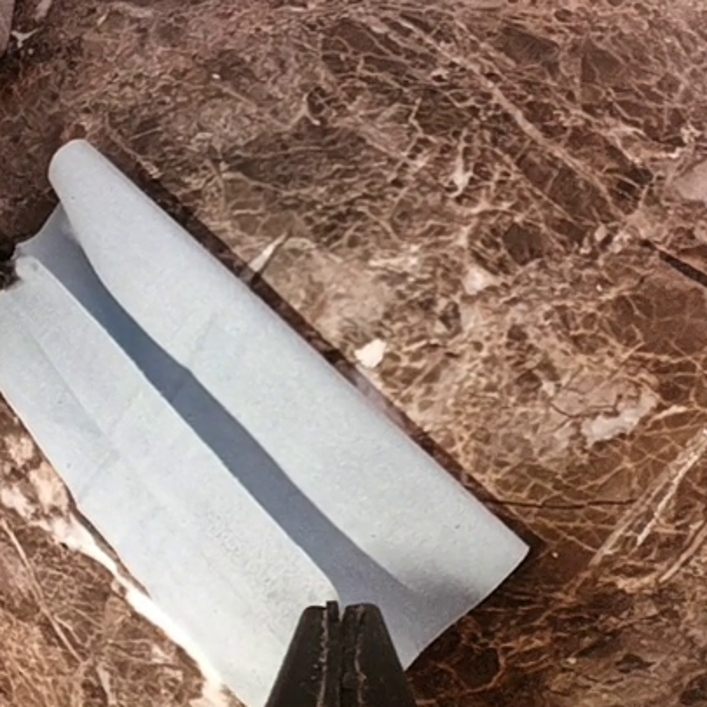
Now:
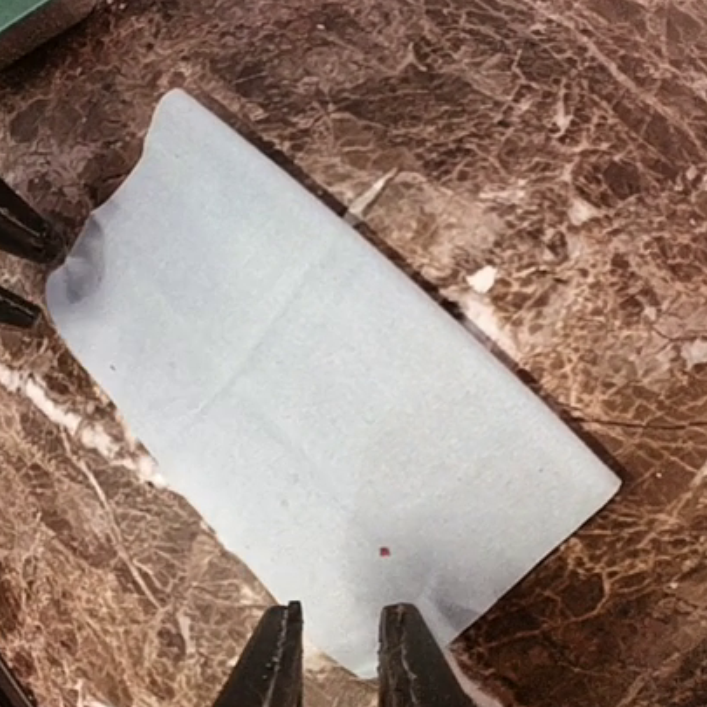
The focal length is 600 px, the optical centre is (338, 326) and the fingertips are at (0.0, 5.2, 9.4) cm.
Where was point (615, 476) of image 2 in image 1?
[523, 543]
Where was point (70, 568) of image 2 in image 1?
[0, 620]
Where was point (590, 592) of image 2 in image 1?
[486, 666]
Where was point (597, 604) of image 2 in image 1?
[493, 677]
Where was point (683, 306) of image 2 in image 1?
[585, 380]
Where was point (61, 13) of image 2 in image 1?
out of view
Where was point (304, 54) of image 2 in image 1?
[199, 108]
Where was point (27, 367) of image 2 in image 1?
out of view
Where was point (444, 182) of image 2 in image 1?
[333, 248]
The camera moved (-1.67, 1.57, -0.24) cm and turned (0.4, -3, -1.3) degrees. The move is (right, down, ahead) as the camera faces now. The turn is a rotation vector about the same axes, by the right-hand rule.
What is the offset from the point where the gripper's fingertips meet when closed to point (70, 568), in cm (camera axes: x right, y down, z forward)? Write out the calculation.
Match in image 1: (0, 620)
Lens distortion: too large to triangulate
Estimated depth ≈ 14.1 cm
Right of the camera ≈ -7.2 cm
Down from the camera ≈ 6.5 cm
From the fingertips = (right, down, depth) - fingertips = (-7.2, 6.5, 14.1) - (0.0, 5.2, 9.4) = (-7.2, 1.3, 4.7) cm
Between the fingers? no
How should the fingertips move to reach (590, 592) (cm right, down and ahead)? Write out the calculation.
Match in image 1: (486, 666)
Lens distortion: too large to triangulate
Estimated depth ≈ 10.2 cm
Right of the camera ≈ 4.9 cm
Down from the camera ≈ 5.2 cm
From the fingertips = (right, down, depth) - fingertips = (4.9, 5.2, 10.2) - (0.0, 5.2, 9.4) = (4.9, 0.0, 0.8) cm
Between the fingers? maybe
